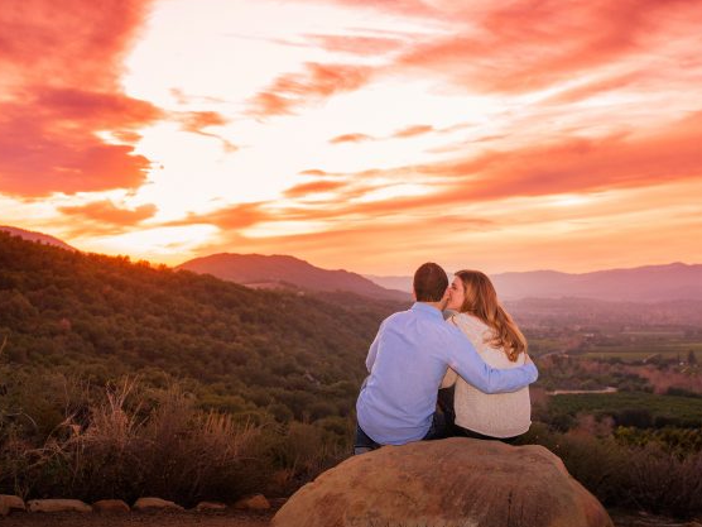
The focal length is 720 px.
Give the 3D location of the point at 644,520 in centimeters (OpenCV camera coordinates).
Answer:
(405, 354, 977)

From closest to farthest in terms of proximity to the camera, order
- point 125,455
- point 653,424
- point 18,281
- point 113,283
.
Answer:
point 125,455
point 18,281
point 113,283
point 653,424

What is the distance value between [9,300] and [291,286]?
140ft

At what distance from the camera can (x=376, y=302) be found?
62.4m

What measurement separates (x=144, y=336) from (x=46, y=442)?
1510 centimetres

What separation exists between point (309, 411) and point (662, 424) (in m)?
34.1

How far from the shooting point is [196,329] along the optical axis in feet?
89.5

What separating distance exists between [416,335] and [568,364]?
76.2 m

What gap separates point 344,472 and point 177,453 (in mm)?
3453

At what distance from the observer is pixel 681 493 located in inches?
404

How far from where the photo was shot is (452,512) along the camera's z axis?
4.59 metres

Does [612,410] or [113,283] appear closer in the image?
[113,283]

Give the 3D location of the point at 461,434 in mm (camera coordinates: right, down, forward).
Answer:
(850, 1310, 5518)

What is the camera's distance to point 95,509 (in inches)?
288

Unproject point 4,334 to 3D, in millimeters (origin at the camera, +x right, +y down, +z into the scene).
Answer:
(-8748, 1792, 18856)

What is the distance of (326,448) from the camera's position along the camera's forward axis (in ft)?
33.9

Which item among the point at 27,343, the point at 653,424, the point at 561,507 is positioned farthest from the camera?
the point at 653,424

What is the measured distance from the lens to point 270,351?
2759cm

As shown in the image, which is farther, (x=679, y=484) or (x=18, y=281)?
(x=18, y=281)

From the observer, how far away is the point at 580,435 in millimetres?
11537

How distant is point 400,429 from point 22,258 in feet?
83.6

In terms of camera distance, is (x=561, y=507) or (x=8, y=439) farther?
(x=8, y=439)

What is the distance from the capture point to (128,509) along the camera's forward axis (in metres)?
7.39
